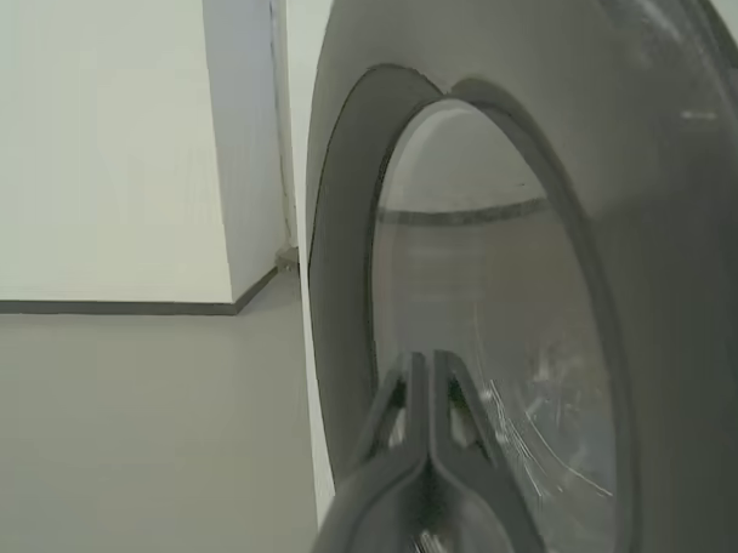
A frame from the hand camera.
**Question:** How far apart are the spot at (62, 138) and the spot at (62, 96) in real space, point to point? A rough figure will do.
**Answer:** about 0.1 meters

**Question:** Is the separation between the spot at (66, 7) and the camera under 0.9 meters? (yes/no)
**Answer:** no

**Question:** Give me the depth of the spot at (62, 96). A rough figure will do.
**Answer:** about 1.6 meters

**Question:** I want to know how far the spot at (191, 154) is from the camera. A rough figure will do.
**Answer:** about 1.6 meters

